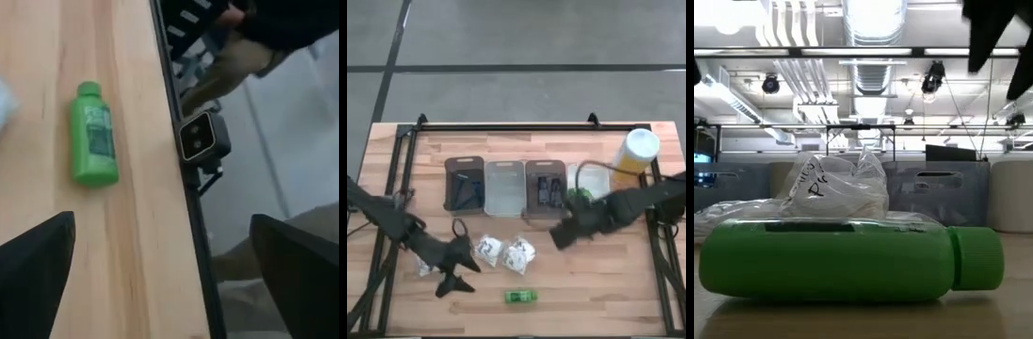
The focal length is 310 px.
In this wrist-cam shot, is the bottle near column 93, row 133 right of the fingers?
No.
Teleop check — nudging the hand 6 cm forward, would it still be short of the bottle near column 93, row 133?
Yes.
